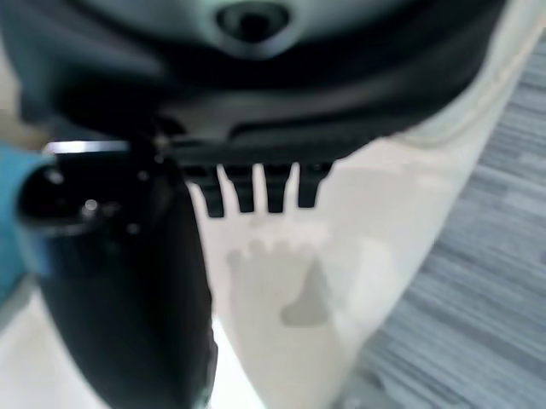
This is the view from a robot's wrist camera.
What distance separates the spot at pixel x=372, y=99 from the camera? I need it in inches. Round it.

Approx. 2 in

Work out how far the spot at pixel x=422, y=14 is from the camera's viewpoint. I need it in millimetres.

Approx. 46 mm

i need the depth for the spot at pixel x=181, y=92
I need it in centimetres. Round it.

Approx. 5 cm

